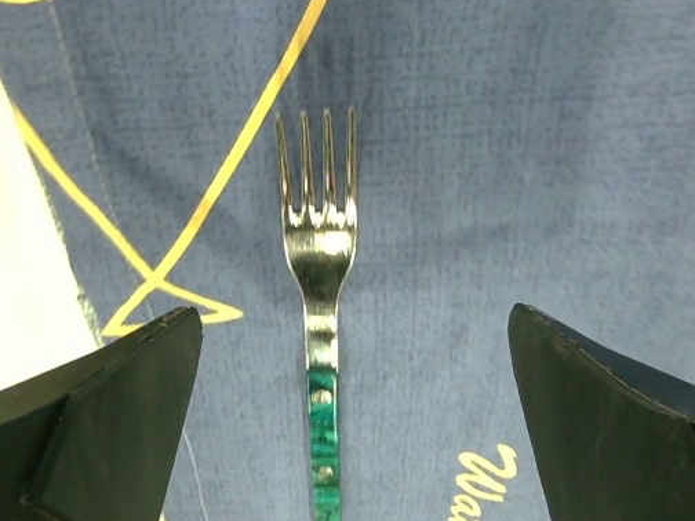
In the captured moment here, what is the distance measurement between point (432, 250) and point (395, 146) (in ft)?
0.127

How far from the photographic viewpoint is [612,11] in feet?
0.464

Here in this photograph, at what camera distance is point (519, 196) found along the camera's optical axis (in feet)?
0.558

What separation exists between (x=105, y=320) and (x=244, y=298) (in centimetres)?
5.2

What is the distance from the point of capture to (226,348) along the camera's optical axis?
0.202m

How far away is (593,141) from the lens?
0.161m

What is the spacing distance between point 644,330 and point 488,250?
0.233 ft

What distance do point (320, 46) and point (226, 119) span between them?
0.035m

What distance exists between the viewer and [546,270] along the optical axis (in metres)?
0.185

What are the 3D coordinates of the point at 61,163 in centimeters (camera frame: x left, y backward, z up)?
(8.8, -16.3, 3.0)

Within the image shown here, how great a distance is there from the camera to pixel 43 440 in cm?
7.7

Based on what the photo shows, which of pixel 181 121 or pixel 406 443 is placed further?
pixel 406 443

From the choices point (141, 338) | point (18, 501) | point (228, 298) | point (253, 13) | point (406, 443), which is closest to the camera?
point (18, 501)

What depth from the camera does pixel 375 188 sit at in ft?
0.554

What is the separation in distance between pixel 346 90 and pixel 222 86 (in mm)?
35

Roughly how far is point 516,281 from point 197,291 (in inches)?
4.36

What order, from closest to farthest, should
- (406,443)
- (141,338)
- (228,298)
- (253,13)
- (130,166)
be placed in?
1. (141,338)
2. (253,13)
3. (130,166)
4. (228,298)
5. (406,443)

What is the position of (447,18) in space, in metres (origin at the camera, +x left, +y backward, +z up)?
(-0.027, -0.142, 0.065)

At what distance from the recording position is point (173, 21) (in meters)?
0.143

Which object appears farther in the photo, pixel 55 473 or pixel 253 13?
pixel 253 13

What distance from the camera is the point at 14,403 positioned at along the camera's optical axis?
8.2cm

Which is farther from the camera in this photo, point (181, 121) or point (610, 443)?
point (181, 121)

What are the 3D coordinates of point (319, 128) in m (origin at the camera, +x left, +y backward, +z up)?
(0.008, -0.159, 0.039)
